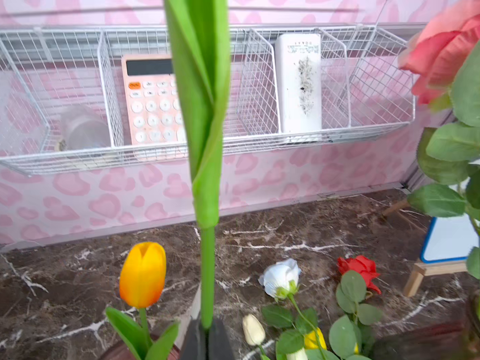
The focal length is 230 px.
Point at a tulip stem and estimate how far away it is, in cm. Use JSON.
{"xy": [208, 233], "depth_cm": 7.5}
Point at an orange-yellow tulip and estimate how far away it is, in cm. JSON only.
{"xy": [144, 266], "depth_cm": 15.6}
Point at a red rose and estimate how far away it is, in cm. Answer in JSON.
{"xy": [361, 264], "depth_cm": 44.9}
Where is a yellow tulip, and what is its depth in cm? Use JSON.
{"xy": [309, 340], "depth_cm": 38.6}
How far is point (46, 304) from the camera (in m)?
0.45
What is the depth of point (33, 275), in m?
0.49
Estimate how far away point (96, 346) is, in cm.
40.1
